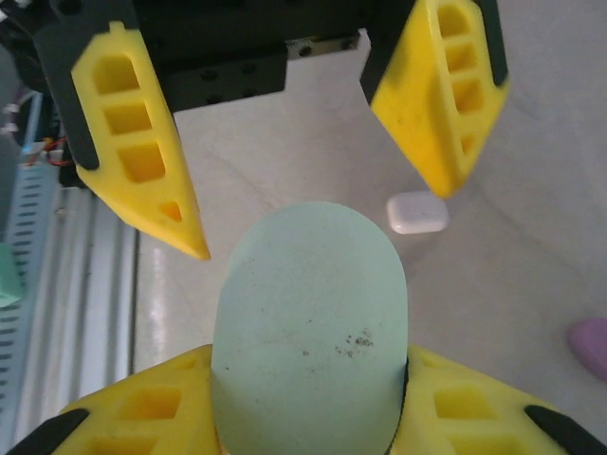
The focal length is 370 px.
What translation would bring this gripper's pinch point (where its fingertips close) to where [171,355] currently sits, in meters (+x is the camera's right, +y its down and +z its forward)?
(-0.116, 0.079, 0.241)

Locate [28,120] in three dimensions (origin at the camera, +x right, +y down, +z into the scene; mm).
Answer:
(-318, -127, 434)

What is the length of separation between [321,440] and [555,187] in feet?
1.47

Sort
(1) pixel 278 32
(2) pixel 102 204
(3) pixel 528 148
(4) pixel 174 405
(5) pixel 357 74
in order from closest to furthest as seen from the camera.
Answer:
1. (4) pixel 174 405
2. (1) pixel 278 32
3. (2) pixel 102 204
4. (3) pixel 528 148
5. (5) pixel 357 74

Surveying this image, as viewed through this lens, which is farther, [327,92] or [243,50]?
[327,92]

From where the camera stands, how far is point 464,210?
0.40 m

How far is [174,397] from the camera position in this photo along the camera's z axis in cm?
7.0

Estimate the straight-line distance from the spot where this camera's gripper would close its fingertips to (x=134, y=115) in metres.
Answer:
0.08

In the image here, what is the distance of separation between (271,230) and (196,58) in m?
0.09

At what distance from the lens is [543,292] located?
36.2 cm

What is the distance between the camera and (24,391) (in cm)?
32.0

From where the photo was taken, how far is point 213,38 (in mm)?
133

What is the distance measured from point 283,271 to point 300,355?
0.057 ft

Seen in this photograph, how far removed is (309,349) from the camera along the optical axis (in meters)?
0.07

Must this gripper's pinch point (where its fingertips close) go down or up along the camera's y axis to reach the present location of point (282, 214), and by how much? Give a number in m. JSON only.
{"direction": "up", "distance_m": 0.038}

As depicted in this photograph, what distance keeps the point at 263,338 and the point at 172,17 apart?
4.22 inches

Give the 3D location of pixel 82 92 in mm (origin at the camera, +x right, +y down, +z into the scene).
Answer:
(-55, -35, 94)

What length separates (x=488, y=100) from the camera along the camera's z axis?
116 millimetres

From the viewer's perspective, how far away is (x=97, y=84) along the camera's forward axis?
0.318 ft

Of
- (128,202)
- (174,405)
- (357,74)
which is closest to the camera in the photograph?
(174,405)

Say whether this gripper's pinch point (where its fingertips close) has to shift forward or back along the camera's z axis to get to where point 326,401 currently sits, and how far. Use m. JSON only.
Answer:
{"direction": "back", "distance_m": 0.021}

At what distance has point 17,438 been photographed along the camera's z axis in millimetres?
305

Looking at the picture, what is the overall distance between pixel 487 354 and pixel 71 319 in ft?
1.26

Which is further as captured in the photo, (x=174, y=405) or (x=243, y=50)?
(x=243, y=50)

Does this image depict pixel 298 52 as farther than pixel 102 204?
No

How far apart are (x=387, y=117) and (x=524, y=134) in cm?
38.3

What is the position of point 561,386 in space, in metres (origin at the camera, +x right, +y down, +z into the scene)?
(0.234, 0.140, 0.328)
